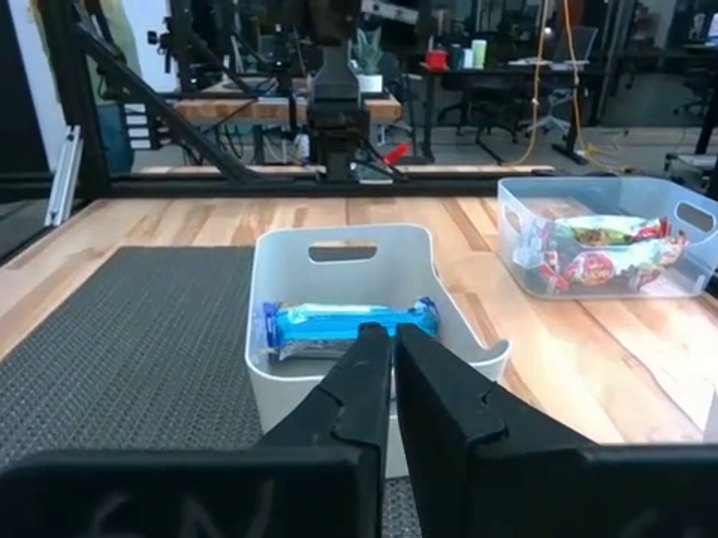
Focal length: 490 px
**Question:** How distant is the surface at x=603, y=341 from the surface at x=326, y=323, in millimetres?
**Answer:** around 231 mm

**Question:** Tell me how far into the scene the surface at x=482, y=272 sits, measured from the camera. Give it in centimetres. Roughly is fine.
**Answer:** around 51 cm

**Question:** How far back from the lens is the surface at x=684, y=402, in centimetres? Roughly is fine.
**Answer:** around 33 cm

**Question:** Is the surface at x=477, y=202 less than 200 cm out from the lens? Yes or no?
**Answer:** yes

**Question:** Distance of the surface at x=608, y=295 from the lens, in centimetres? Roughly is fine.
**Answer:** around 46 cm

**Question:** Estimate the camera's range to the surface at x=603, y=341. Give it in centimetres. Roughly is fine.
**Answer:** around 40 cm

